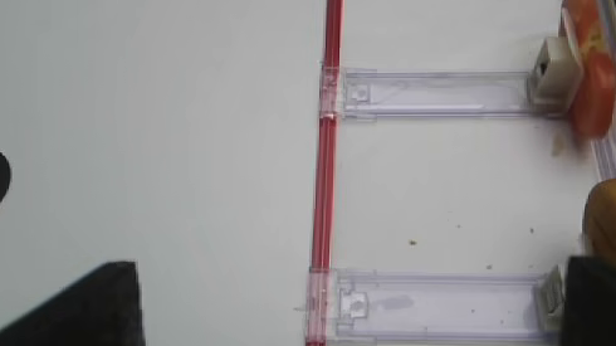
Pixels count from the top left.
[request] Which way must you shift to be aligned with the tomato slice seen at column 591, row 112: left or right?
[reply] right
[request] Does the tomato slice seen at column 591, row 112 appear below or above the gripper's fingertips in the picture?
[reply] above
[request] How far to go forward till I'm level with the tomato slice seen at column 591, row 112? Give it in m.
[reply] 0.211
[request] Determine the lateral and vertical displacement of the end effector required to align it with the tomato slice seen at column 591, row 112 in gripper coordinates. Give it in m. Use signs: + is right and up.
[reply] 0.130, -0.026
